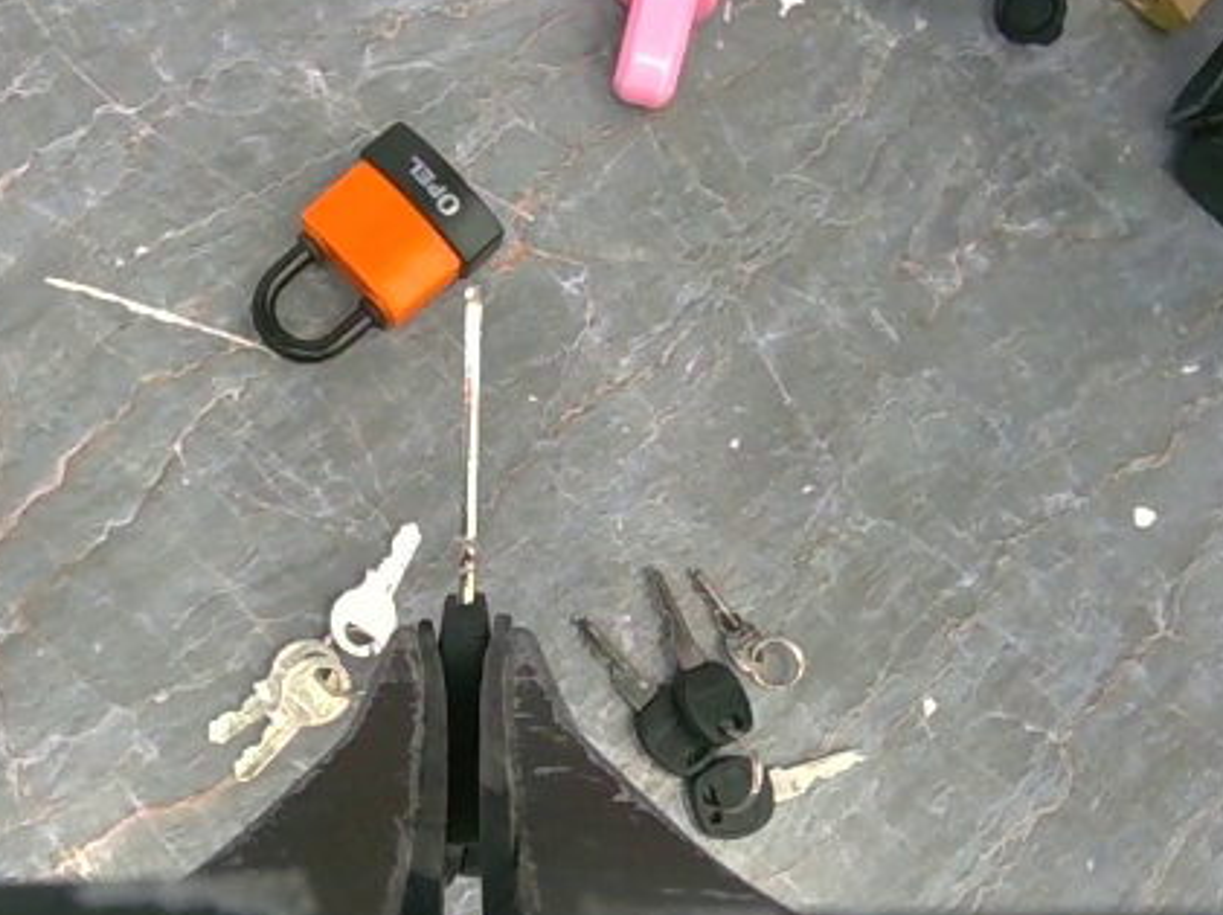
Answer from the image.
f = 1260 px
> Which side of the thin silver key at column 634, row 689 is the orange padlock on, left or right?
Left
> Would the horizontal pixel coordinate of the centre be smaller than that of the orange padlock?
No
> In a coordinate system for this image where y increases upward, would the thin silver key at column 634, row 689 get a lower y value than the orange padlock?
Yes
